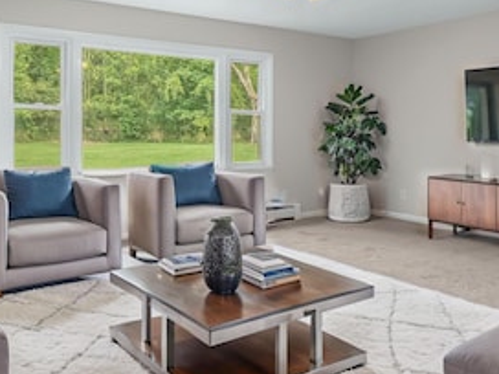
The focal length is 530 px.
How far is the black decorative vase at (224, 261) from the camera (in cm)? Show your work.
Opposite edges: (222, 216), (221, 296)
True span: about 36.4 cm
Apparent span = sqrt((222 - 221)^2 + (296 - 216)^2) = 80 px
Depth = focal length * true span / apparent span = 530 * 36.4 / 80 = 241.2 cm
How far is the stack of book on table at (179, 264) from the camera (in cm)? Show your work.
Opposite edges: (157, 265), (202, 259)
True span: about 23.4 cm
Apparent span = sqrt((202 - 157)^2 + (265 - 259)^2) = 45 px
Depth = focal length * true span / apparent span = 530 * 23.4 / 45 = 275.6 cm
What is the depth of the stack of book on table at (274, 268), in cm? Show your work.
Opposite edges: (241, 271), (299, 271)
True span: about 28.3 cm
Apparent span = 299 - 241 = 58 px
Depth = focal length * true span / apparent span = 530 * 28.3 / 58 = 258.6 cm
